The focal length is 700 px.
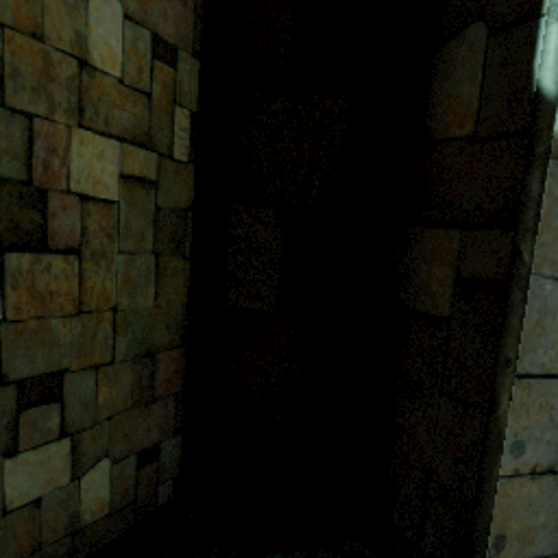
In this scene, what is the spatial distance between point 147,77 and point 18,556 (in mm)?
2604

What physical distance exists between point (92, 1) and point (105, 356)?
172 cm

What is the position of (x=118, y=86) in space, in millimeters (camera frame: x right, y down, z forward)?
(-809, -926, 3842)

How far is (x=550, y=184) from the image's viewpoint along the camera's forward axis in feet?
10.9

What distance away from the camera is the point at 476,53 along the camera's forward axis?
3.79m

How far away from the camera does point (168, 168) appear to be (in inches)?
172

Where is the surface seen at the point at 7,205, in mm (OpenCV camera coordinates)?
(-1149, -271, 3123)

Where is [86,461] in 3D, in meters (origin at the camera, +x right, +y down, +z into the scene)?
(-1.05, 1.02, 3.71)

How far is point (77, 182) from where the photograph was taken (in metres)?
3.56

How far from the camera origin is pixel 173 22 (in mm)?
4310

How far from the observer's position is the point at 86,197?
3625 millimetres

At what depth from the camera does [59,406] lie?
137 inches

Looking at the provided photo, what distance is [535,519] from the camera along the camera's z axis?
3494 millimetres

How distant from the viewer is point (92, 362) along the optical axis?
3.73 metres
